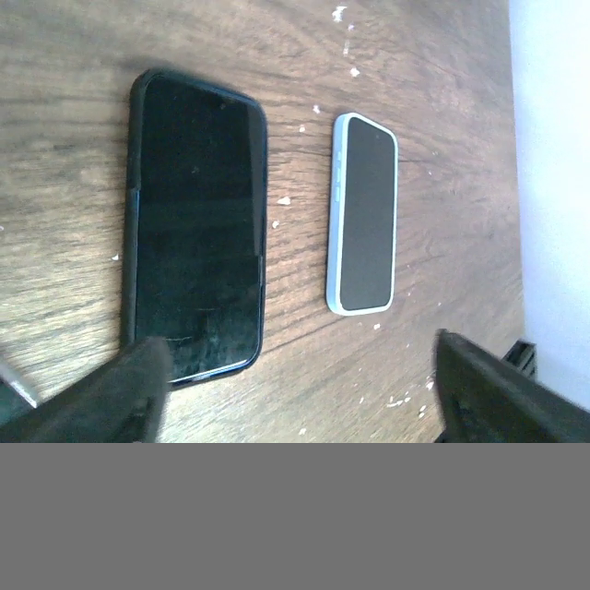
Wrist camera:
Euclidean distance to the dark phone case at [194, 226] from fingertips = 0.104 meters.
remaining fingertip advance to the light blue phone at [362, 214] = 0.183 meters.
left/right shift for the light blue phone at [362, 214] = Right: 0.048 meters.
